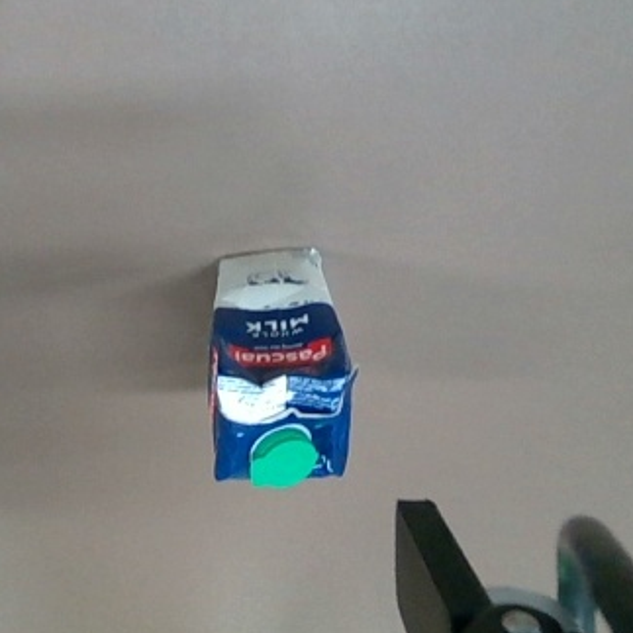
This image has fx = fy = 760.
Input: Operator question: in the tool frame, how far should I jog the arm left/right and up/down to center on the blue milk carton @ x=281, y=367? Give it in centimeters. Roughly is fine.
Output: 4 centimeters right, then 3 centimeters down.
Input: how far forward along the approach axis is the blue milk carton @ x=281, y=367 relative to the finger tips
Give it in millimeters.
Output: 213 millimeters.
